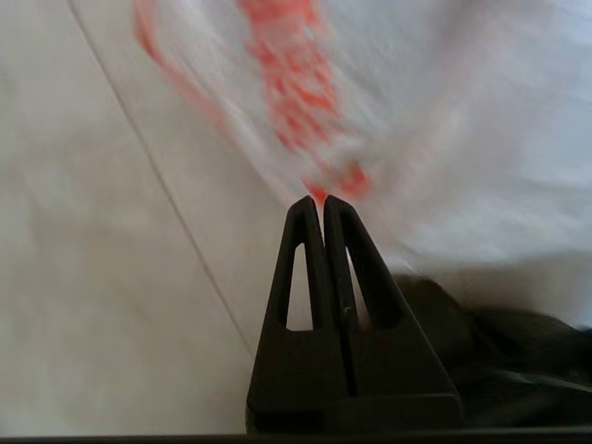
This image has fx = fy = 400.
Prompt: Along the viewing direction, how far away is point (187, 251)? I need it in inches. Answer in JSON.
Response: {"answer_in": 17.1}

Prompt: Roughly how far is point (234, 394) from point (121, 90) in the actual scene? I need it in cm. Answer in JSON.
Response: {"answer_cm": 41.6}

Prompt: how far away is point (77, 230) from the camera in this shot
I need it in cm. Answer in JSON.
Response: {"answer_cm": 38.7}

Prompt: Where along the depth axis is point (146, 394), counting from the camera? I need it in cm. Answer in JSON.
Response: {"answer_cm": 51.4}

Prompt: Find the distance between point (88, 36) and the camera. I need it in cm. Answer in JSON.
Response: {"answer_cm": 32.1}

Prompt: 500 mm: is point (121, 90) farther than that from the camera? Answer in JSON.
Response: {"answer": false}

